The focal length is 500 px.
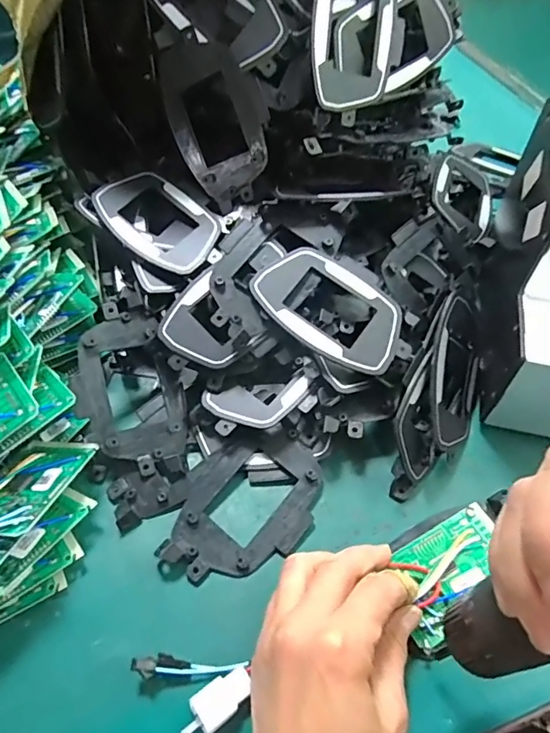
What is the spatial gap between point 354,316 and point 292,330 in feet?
0.177

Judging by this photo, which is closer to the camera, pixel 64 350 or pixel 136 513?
pixel 136 513

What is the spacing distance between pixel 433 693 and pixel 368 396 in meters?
0.166

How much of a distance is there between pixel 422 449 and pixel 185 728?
0.654ft

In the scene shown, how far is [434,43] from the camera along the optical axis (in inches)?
14.73

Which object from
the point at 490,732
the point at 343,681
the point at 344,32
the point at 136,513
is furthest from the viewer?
the point at 344,32

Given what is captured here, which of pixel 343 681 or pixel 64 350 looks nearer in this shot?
pixel 343 681

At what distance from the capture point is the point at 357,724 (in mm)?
207

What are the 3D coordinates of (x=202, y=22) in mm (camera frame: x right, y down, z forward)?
(-50, -239, 350)

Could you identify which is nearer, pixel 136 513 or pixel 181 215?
pixel 136 513

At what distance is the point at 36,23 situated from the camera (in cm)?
34.0

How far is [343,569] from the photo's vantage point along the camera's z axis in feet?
0.847

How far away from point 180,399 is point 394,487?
6.02 inches

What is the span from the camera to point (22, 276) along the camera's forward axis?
33.7 centimetres

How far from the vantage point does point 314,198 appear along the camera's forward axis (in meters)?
0.348

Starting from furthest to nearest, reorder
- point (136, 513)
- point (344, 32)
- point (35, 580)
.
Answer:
point (344, 32)
point (136, 513)
point (35, 580)

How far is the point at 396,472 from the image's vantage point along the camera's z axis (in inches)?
12.26

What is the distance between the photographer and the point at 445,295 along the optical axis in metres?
0.338

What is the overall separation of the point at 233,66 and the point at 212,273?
142 millimetres

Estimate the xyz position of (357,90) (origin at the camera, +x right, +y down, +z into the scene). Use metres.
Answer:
(0.058, -0.195, 0.356)

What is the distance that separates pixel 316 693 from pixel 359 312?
0.230 meters

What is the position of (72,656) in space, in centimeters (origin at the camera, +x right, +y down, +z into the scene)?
(-10.9, 15.6, 27.1)

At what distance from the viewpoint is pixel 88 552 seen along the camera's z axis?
0.302 meters
